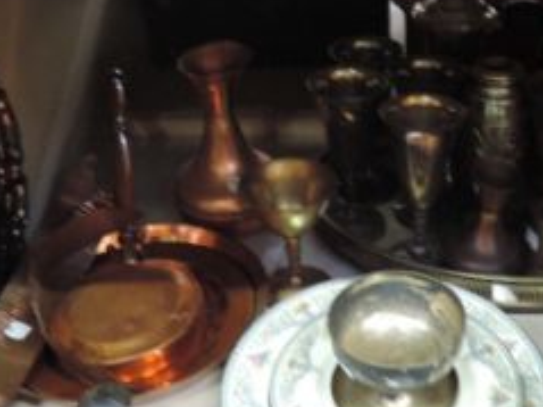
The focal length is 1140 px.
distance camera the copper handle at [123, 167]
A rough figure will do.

around 102 centimetres

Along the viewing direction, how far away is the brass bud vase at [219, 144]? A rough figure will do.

around 110 centimetres

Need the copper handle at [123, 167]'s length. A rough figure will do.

around 17 centimetres

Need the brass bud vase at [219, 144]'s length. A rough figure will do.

around 18 centimetres

